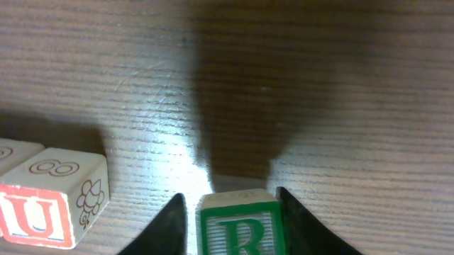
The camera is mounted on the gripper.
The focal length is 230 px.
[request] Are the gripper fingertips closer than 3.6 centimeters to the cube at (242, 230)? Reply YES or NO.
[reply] YES
